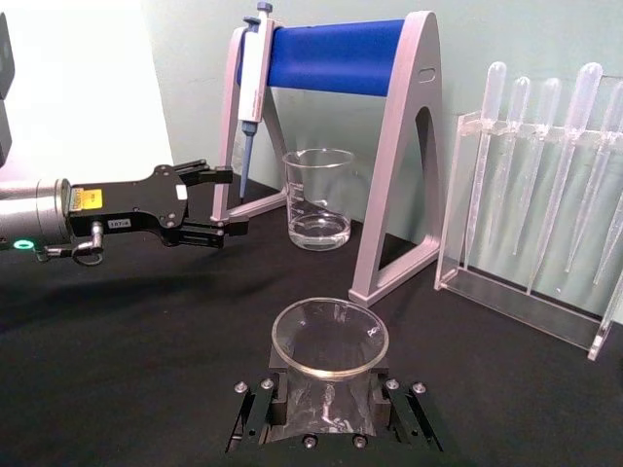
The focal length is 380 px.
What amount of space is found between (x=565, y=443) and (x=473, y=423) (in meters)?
0.06

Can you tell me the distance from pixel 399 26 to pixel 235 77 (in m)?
0.24

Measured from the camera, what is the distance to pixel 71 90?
0.85m

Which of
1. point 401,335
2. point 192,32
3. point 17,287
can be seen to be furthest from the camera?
point 192,32

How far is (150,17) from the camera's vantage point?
86.8 centimetres

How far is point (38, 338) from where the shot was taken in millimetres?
363

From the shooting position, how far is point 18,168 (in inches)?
33.31

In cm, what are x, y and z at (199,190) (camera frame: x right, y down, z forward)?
(-20.7, -8.2, 72.1)

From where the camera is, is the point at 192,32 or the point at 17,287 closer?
the point at 17,287

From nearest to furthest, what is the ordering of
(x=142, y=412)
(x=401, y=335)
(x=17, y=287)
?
(x=142, y=412)
(x=401, y=335)
(x=17, y=287)

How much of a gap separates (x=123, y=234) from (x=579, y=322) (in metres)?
0.56

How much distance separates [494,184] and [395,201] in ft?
0.47

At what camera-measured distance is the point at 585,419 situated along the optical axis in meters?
0.27

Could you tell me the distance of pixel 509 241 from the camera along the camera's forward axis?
1.361 feet

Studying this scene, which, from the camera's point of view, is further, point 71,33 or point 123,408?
point 71,33

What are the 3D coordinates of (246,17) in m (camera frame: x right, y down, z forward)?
(-0.072, -0.248, 0.437)

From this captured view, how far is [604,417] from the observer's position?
273 millimetres

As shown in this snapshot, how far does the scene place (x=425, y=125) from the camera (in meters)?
0.38

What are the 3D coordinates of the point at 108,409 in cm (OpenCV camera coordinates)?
(-15.3, 13.4, 28.9)

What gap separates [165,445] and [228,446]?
18.7 centimetres

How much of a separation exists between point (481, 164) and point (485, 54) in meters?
0.11

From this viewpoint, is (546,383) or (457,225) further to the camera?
(457,225)

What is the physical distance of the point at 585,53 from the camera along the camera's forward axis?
1.040 feet
